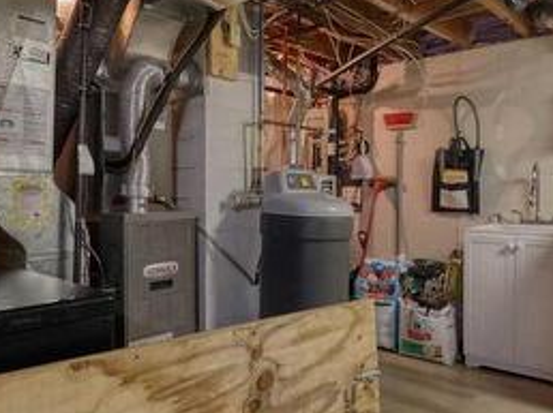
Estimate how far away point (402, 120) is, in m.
3.882
